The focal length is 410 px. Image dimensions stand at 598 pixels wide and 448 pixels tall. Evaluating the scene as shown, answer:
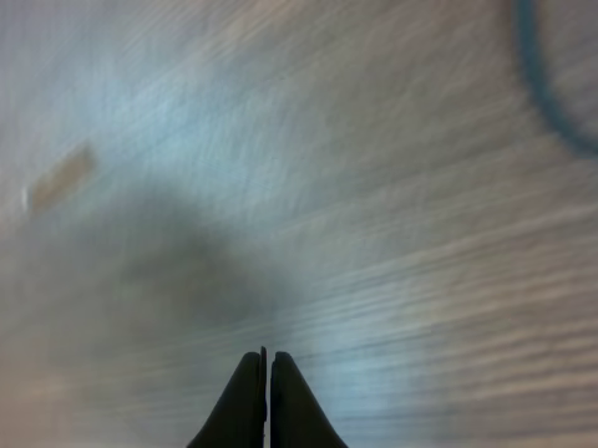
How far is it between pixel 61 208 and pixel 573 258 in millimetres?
288

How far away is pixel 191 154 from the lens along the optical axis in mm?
212

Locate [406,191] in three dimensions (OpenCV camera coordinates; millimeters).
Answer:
(46, -14, 179)

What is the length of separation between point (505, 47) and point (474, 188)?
2.08 inches

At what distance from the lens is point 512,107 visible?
0.155m

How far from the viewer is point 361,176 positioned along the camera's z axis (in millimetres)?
184

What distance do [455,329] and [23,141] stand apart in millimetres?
285

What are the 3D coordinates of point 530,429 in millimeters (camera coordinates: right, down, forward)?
(108, 97, 197)

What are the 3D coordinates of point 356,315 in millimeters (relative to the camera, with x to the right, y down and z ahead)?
(29, 47, 210)

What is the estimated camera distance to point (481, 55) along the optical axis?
0.502 ft

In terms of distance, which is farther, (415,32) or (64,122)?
(64,122)

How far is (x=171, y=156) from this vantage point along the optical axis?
0.217 metres

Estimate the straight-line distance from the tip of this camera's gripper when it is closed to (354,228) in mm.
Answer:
110

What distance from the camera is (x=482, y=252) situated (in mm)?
177

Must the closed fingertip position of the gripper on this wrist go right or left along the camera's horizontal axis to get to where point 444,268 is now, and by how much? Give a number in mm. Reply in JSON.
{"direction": "right", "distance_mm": 72}

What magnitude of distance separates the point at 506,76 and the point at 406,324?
11.6cm

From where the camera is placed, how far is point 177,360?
27.2cm

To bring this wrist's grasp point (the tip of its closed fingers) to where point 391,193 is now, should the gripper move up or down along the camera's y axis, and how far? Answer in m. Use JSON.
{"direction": "up", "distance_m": 0.048}

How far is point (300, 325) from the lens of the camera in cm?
22.4

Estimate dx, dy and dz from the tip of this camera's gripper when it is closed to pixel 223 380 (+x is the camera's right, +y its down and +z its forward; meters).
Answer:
(-0.042, 0.068, 0.168)

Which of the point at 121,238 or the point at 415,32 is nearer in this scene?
the point at 415,32

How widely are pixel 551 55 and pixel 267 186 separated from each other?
12.4 centimetres

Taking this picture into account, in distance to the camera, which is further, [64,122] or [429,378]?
[64,122]

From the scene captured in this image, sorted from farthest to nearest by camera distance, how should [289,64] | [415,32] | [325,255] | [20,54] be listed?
1. [20,54]
2. [325,255]
3. [289,64]
4. [415,32]

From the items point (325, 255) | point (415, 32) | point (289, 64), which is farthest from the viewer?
point (325, 255)

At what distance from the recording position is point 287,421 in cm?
6.3

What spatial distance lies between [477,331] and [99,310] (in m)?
0.248
